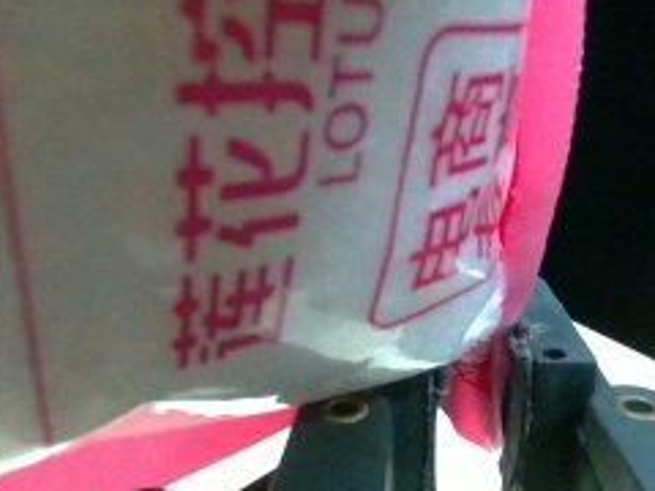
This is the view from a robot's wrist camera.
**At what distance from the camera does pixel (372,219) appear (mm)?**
59 mm, roughly.

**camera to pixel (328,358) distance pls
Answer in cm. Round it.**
Somewhere near 7 cm.

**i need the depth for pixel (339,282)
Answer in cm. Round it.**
Looks like 6 cm.

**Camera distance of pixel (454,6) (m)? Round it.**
About 0.05 m.

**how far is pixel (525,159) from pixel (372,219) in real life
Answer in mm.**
~24 mm

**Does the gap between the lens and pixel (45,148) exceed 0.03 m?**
Yes

